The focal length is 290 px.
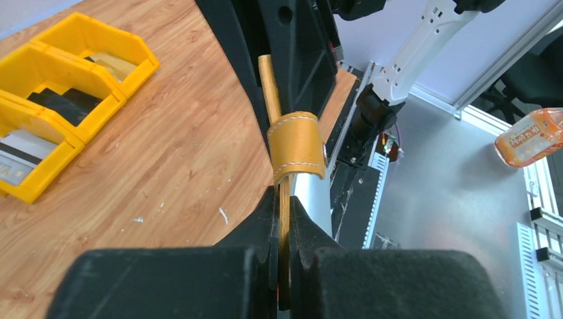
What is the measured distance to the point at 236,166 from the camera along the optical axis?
57.0cm

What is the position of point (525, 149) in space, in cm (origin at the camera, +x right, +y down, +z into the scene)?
(61.2, -3.2, 72.5)

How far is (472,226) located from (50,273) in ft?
2.583

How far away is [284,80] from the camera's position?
0.151m

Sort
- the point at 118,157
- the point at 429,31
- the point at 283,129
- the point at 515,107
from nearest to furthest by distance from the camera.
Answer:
1. the point at 283,129
2. the point at 429,31
3. the point at 118,157
4. the point at 515,107

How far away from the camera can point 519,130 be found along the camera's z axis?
73.3cm

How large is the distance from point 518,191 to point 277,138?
2.829 feet

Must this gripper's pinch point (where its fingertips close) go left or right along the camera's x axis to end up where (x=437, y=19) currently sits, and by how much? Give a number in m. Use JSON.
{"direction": "right", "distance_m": 0.235}

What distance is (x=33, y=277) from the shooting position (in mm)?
394

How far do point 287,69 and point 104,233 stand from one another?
44.2 cm

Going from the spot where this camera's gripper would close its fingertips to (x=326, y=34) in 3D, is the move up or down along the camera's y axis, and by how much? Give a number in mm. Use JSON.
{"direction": "up", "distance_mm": 98}

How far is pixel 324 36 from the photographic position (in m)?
0.174

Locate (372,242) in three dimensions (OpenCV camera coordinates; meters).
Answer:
(0.165, 0.154, 0.552)

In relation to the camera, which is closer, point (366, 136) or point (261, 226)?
point (261, 226)

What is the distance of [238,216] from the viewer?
1.693ft

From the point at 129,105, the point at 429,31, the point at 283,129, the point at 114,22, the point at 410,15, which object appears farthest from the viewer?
the point at 410,15

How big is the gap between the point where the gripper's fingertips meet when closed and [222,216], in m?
0.384

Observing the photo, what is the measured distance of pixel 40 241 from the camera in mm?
418

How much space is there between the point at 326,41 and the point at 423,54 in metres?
0.383

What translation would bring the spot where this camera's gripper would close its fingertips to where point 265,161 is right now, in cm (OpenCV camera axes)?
(-4.3, -2.1, 44.4)

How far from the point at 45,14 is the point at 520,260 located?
3.943ft

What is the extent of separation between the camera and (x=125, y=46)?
1.976ft

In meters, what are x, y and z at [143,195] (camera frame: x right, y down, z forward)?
(-0.248, 0.057, 0.492)

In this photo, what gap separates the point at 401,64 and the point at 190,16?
59.0cm

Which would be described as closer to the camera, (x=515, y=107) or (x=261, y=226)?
(x=261, y=226)

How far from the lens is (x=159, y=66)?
66.0 centimetres

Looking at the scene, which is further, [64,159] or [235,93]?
[235,93]
